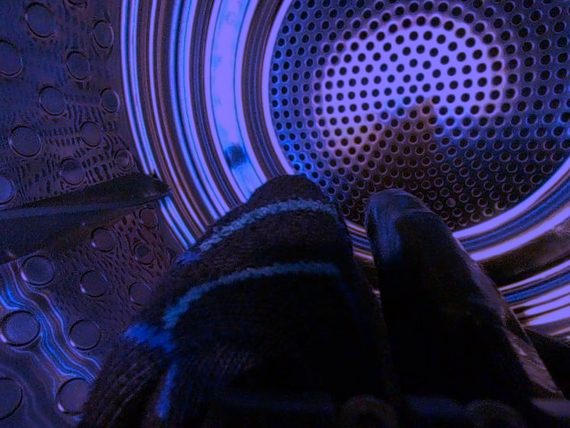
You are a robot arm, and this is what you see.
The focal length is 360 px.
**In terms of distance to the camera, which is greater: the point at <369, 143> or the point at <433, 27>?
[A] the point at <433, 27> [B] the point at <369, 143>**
B

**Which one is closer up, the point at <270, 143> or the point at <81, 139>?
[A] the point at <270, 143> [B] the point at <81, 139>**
B

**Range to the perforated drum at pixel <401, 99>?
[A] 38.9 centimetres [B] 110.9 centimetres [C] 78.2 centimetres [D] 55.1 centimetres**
A

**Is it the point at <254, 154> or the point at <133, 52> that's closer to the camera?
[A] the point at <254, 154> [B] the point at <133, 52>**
B

